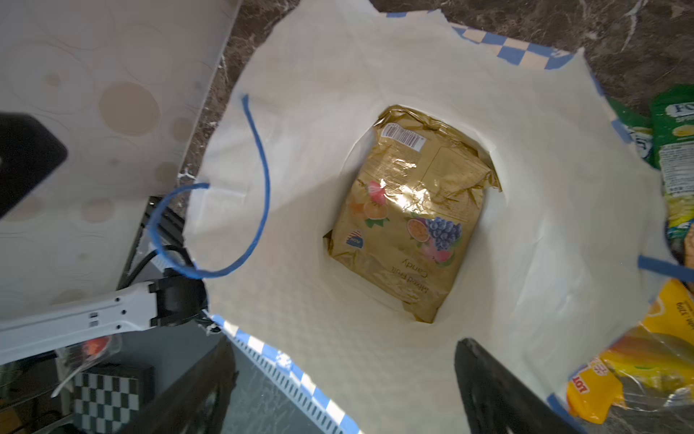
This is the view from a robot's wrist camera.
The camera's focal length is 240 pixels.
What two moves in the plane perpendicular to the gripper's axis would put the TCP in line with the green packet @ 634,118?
right 13.8 inches, then up 2.1 inches
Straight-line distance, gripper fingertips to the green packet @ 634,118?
17.0 inches
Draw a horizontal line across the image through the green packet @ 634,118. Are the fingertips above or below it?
below
